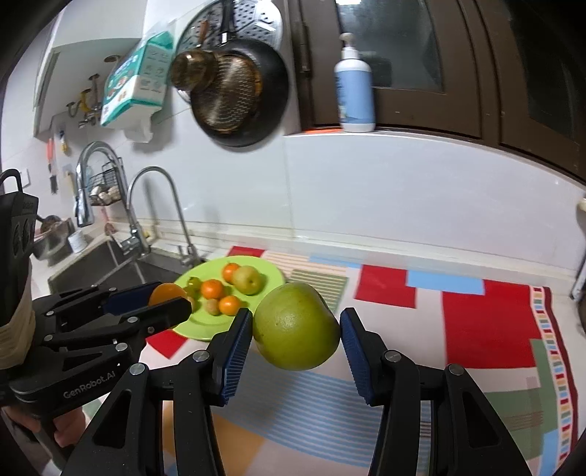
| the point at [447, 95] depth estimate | 26.4 cm. |
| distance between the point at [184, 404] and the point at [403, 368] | 7.0 cm. |
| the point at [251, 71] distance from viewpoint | 27.5 cm. |
